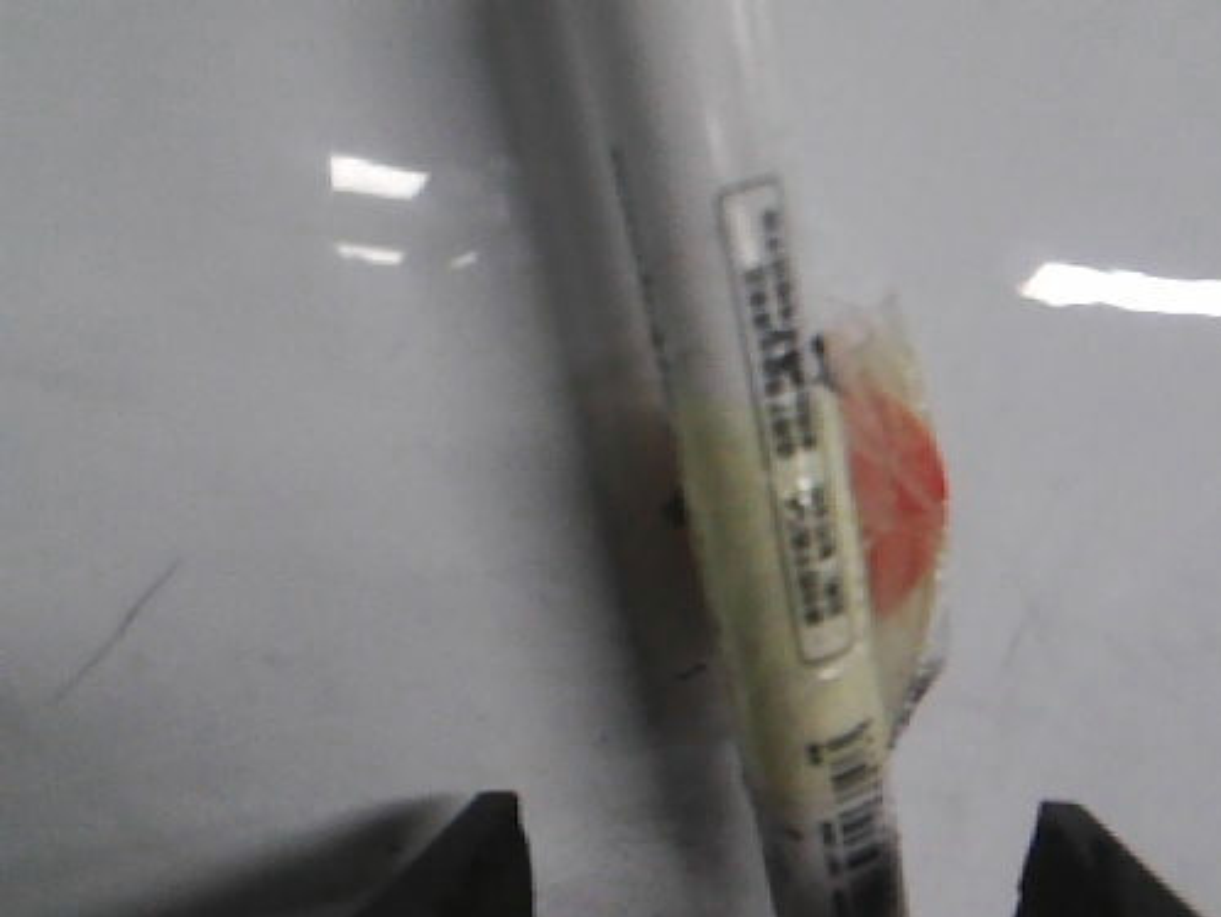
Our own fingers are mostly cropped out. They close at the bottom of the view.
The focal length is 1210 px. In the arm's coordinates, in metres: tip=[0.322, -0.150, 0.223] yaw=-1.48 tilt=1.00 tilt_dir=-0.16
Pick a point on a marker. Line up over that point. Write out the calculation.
Marker: pixel (785, 616)
Where the gripper would land: (768, 893)
Gap right in the picture ~ -0.010 m
Gap up in the picture ~ 0.016 m
Picture right, in the arm's axes = (cos(yaw), sin(yaw)) = (cos(-1.48), sin(-1.48)) = (0.091, -0.996)
Picture up, in the arm's axes = (-sin(yaw), cos(yaw)) = (0.996, 0.091)
Move = gap right * picture right + gap up * picture up = -0.010 * (0.091, -0.996) + 0.016 * (0.996, 0.091) = (0.015, 0.011) m
New position = tip + move = (0.322, -0.150) + (0.015, 0.011) = (0.337, -0.139) m
Length of the move = sqrt(0.015**2 + 0.011**2) = 0.019 m
Lined up before moving (within 0.02 m)? 0.019 < 0.02, so yes
